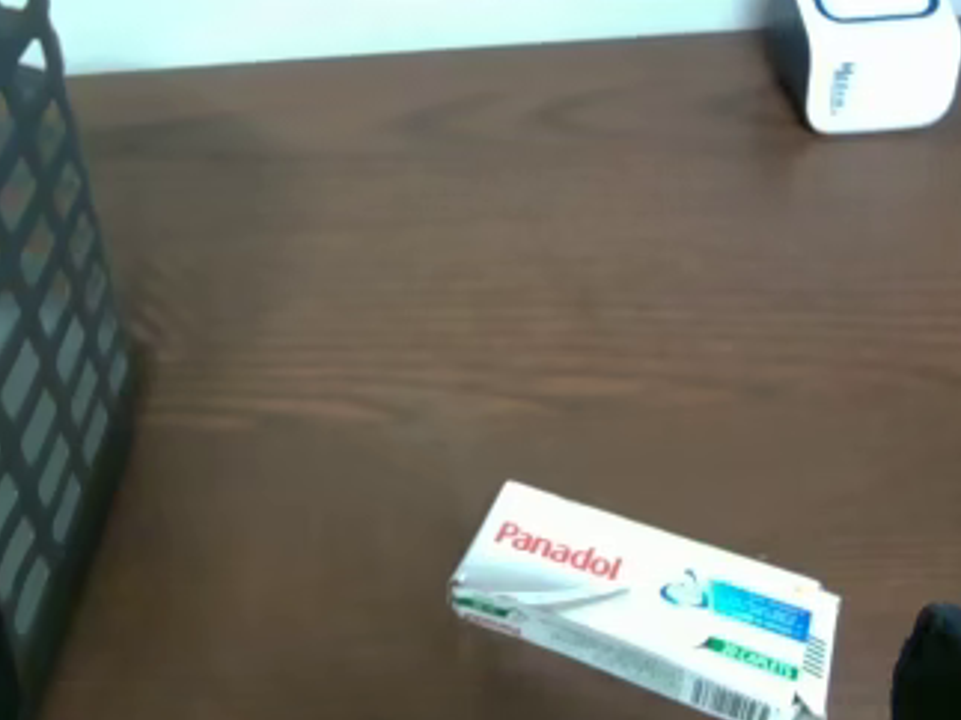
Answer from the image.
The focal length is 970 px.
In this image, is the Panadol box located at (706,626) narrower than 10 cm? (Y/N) Y
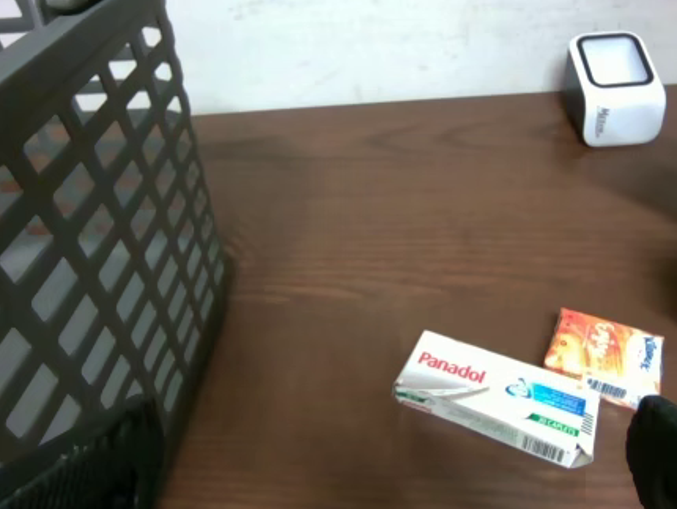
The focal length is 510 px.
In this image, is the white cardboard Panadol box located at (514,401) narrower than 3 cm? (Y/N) N
